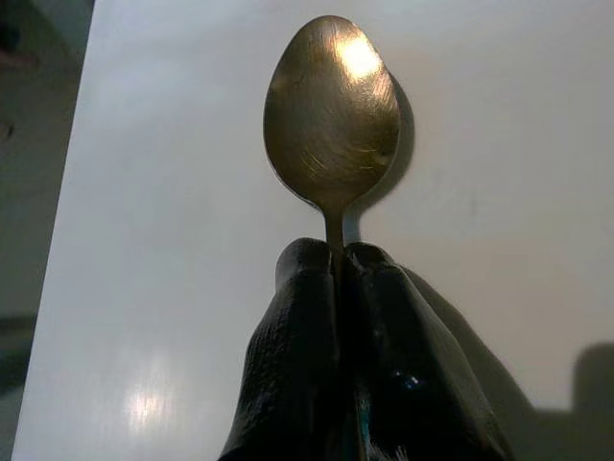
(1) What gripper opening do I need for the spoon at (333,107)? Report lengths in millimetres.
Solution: A grasp on the spoon at (333,107) requires a jaw opening of about 46 millimetres.
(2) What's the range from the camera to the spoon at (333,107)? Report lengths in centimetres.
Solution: From where the picture was taken, the spoon at (333,107) is about 11.8 centimetres away.
